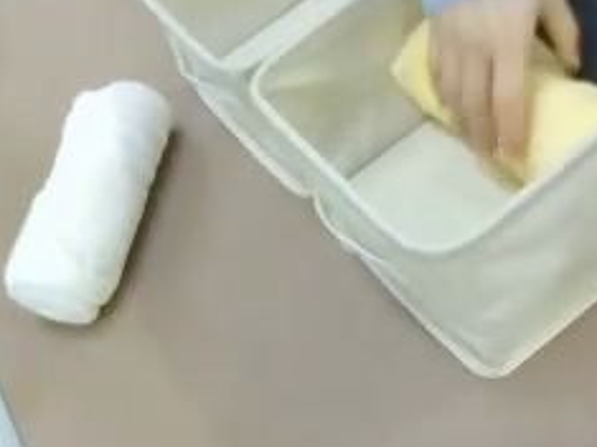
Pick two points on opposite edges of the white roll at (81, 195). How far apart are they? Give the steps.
Real size: about 8.4 cm
Edge pixels: (45, 181), (140, 219)
Apparent size = sqrt((140 - 45)^2 + (219 - 181)^2) = 102 px
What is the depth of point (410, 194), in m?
0.68
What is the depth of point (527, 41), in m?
0.54
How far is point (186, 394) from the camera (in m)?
0.66
